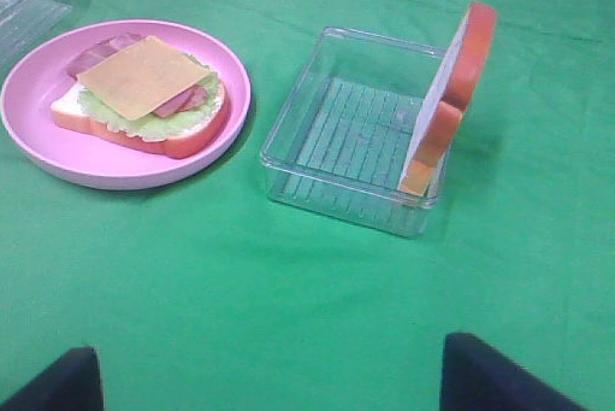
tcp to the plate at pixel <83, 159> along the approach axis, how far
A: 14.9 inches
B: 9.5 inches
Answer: A
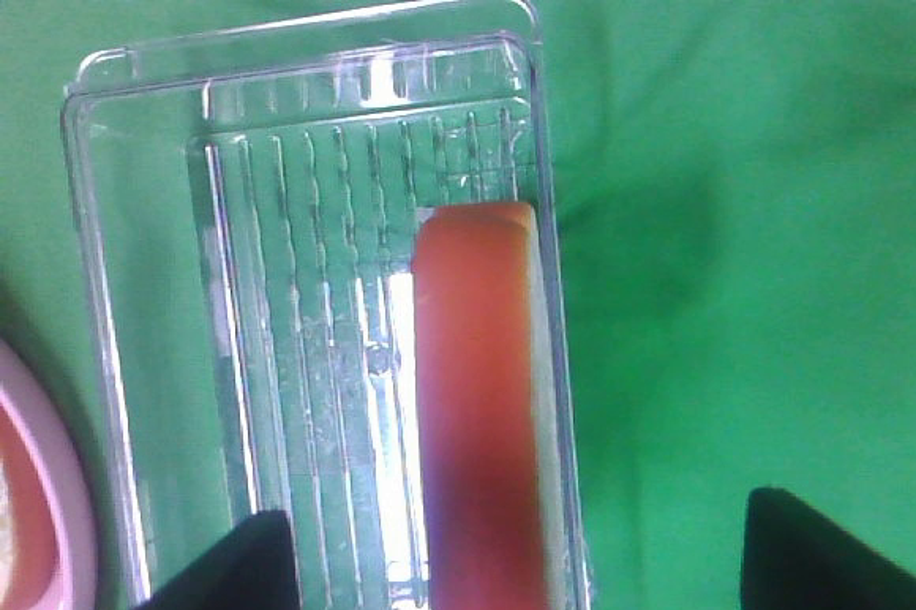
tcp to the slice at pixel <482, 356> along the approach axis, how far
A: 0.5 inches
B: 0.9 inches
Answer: B
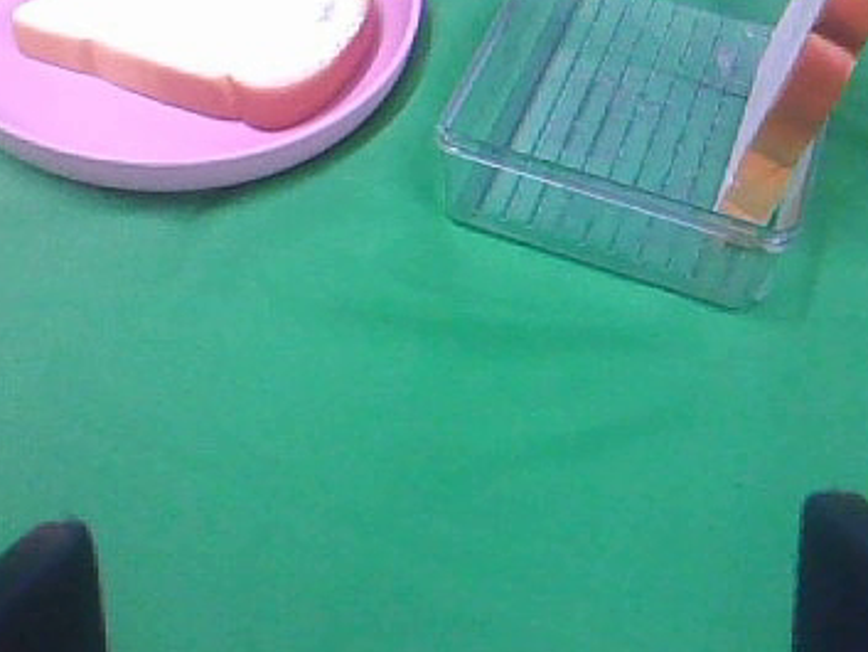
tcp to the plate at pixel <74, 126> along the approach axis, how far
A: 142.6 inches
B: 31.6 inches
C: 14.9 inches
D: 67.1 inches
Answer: C
